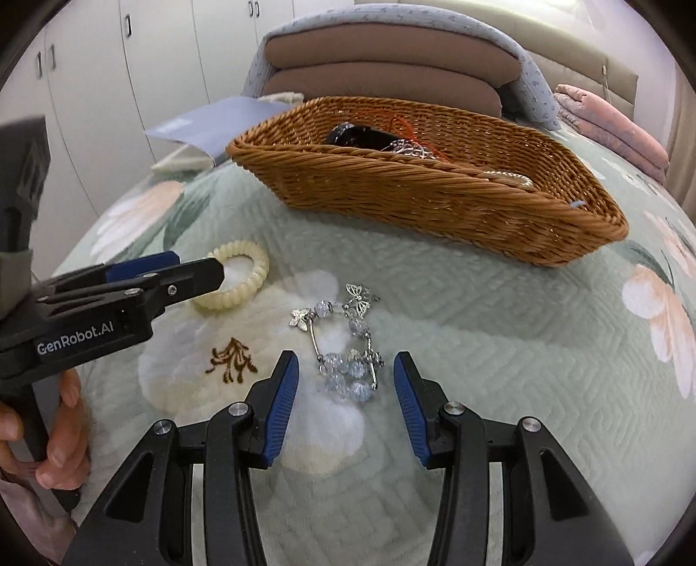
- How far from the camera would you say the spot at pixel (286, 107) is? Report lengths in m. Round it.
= 0.42
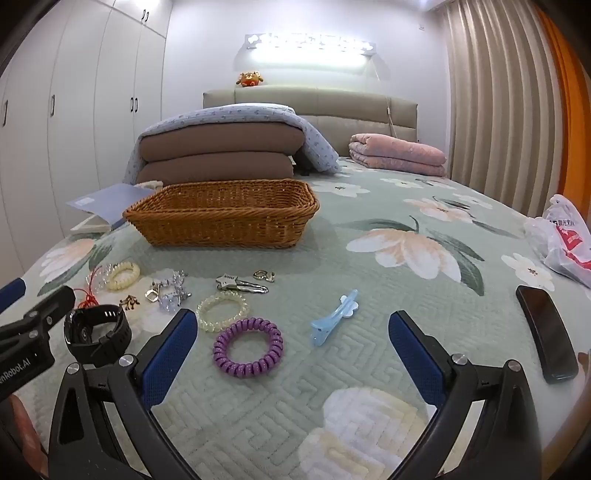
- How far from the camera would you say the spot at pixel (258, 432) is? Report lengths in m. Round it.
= 0.10
